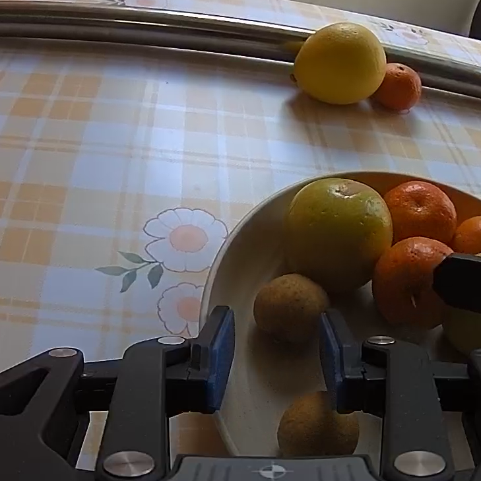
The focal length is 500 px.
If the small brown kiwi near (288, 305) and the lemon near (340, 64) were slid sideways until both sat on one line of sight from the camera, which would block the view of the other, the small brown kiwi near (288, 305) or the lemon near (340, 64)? the small brown kiwi
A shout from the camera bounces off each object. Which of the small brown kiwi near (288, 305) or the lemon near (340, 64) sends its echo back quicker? the small brown kiwi
